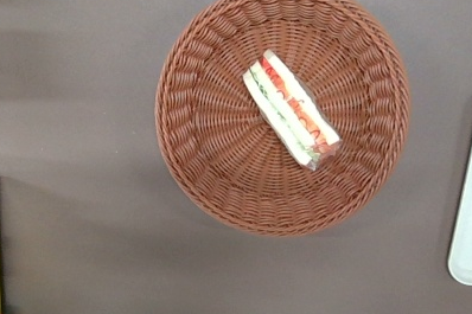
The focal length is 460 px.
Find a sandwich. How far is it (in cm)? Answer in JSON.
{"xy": [291, 108], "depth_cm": 49.1}
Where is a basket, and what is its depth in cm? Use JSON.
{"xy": [206, 160], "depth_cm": 59.6}
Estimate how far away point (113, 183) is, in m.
0.63
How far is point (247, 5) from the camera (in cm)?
50.8
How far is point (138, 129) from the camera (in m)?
0.61
